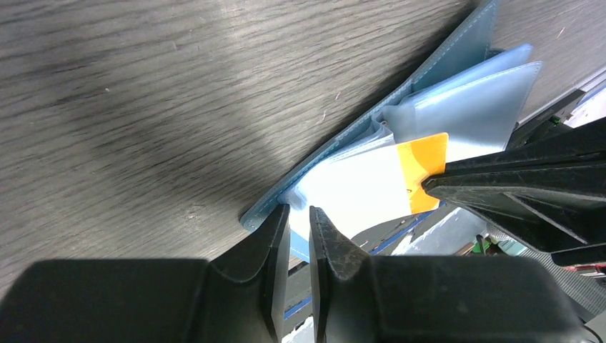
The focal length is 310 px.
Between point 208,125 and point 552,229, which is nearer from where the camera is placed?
point 208,125

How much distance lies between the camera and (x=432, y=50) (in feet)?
0.486

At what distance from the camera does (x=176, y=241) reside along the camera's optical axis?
12.4cm

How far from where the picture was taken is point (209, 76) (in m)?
0.090

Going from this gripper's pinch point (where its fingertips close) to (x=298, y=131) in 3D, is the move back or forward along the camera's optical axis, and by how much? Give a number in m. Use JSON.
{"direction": "back", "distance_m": 0.022}

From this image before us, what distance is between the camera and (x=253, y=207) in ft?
0.455

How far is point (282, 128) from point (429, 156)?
73mm

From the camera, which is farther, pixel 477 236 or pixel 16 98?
pixel 477 236

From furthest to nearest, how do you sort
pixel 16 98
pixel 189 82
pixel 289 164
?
pixel 289 164, pixel 189 82, pixel 16 98

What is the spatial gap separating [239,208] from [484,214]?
0.132 metres

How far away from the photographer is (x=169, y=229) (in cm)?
11.8

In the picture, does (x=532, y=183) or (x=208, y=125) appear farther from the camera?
(x=532, y=183)

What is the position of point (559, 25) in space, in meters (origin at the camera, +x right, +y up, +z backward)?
(0.188, 0.108, -0.224)

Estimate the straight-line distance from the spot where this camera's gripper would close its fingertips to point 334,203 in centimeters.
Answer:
2.2

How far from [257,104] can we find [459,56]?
0.345 feet

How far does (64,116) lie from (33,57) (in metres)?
0.015

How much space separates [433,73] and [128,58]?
0.126 m

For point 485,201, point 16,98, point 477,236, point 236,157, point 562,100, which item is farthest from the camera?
point 477,236

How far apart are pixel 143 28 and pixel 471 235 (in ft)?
2.342

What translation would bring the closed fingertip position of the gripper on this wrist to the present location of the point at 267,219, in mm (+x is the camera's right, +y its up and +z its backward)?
(-11, 0, 29)

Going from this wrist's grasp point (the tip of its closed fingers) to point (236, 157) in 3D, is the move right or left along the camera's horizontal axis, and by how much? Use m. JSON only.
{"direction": "left", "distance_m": 0.022}

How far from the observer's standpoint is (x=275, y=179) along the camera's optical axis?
0.452 ft

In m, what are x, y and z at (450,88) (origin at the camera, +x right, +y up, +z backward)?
(0.068, 0.038, -0.141)

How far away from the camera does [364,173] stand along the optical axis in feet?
0.489

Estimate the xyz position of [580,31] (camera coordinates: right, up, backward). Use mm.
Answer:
(239, 121, -264)

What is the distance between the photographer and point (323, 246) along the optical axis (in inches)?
3.65

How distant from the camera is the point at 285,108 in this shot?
0.115 meters
